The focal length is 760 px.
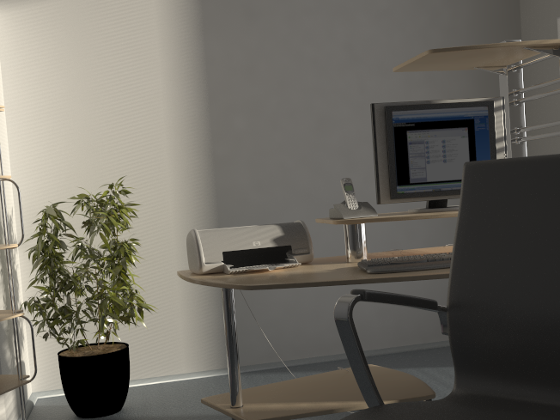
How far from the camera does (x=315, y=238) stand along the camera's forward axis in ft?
14.5

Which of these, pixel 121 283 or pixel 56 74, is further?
pixel 56 74

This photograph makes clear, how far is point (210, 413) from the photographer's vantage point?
140 inches

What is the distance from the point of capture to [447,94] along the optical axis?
4.56 metres

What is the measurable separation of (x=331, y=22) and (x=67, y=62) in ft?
4.85

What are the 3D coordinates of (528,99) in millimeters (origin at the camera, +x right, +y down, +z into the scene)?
(996, -444, 3007)

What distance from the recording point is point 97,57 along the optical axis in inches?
165

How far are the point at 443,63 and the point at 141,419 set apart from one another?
2090mm

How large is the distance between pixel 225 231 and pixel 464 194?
1139 millimetres

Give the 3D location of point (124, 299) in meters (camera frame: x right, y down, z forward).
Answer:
(-0.77, 0.45, 3.84)

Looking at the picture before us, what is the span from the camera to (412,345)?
452 centimetres

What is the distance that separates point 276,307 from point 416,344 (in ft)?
2.92

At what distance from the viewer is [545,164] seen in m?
1.69

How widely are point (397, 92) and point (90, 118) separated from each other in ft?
5.73

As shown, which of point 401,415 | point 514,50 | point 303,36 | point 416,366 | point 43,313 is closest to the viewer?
point 401,415

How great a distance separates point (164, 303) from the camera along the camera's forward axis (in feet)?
14.0

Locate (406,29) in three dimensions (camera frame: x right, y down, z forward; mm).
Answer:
(751, -1066, 4506)

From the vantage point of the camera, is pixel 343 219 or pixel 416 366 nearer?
pixel 343 219

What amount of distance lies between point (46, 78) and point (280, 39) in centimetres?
128

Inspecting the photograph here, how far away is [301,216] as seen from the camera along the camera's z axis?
14.4ft

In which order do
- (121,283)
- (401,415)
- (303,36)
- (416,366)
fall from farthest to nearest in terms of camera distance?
(303,36) > (416,366) > (121,283) > (401,415)

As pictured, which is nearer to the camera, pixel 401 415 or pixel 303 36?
pixel 401 415

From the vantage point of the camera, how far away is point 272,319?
437 cm
